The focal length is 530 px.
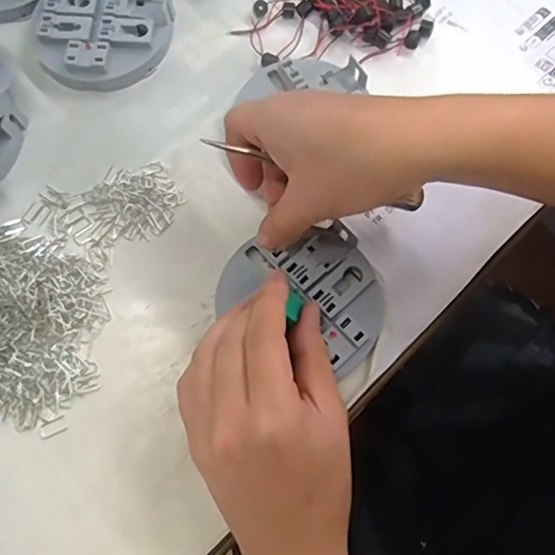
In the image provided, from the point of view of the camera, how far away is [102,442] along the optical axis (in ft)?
1.083

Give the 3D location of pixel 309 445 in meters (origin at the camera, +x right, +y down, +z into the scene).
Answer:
(0.016, 0.080, 0.264)

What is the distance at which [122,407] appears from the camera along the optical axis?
0.335 meters

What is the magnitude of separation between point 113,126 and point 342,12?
19.6 centimetres

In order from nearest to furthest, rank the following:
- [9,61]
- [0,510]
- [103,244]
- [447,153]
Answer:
1. [447,153]
2. [0,510]
3. [103,244]
4. [9,61]

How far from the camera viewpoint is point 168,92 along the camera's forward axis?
0.393 meters

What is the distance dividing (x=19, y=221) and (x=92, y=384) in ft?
0.409

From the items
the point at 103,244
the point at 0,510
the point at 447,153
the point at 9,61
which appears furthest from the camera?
the point at 9,61

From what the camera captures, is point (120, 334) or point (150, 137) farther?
point (150, 137)

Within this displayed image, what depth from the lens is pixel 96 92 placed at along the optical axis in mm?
395

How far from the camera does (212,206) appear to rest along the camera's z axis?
14.61 inches

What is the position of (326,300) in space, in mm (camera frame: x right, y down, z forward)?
(30, 14, 328)

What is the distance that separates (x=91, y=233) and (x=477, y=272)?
25.7 centimetres

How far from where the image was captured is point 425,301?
0.340m

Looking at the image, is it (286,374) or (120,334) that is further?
(120,334)

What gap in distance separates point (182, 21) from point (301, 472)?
1.130ft

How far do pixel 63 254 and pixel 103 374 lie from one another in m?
0.084

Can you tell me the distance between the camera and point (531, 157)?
0.244 meters

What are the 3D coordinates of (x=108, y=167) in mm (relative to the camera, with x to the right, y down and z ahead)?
(-121, -79, 381)

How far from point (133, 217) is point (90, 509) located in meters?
0.180

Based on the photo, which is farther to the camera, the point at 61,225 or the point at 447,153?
the point at 61,225

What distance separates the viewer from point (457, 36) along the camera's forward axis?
400 millimetres

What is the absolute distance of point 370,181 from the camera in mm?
258
